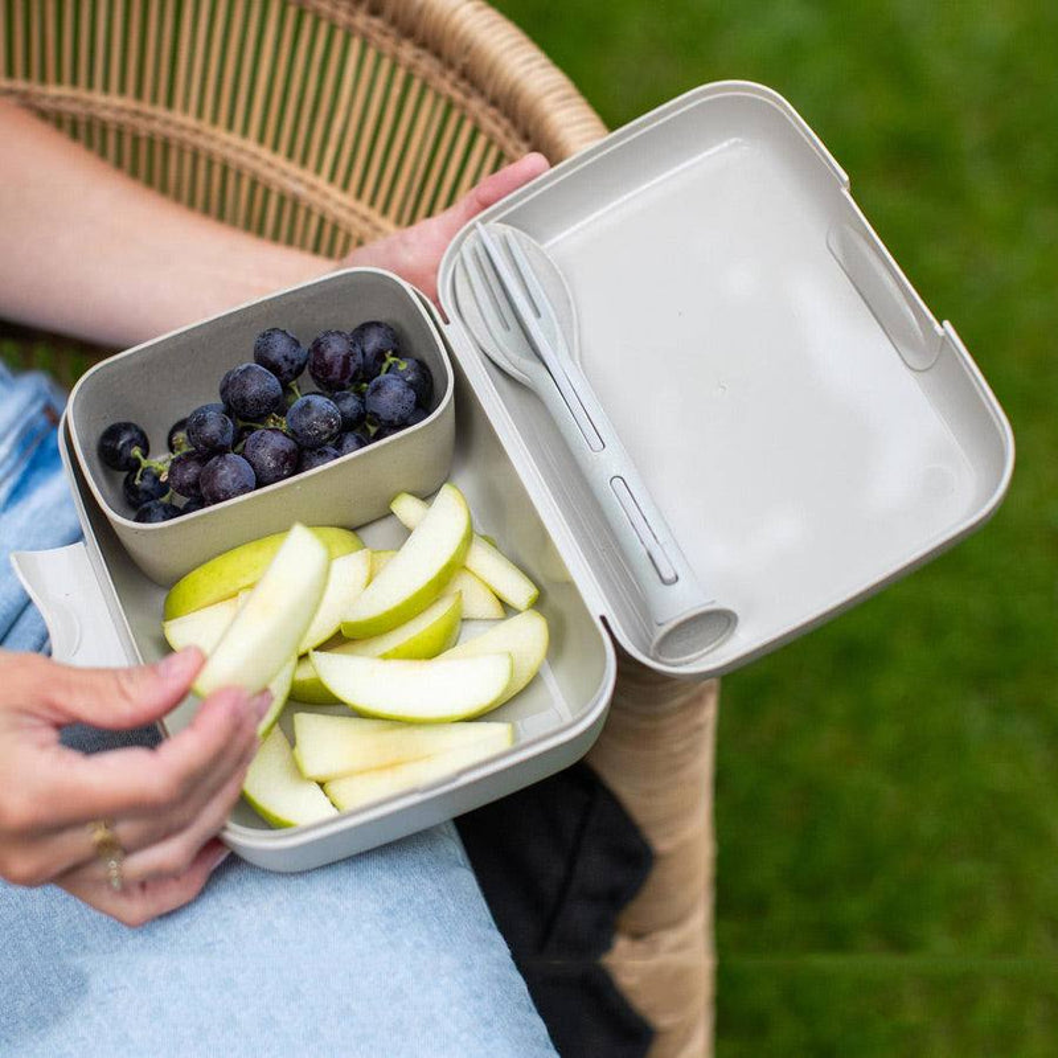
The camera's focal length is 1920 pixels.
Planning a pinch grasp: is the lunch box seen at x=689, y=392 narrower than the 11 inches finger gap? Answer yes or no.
Yes

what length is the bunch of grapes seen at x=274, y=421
4.0 inches

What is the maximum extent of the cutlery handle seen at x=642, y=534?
3.8 inches

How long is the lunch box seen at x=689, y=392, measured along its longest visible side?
11.9 inches

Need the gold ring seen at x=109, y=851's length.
0.8 inches

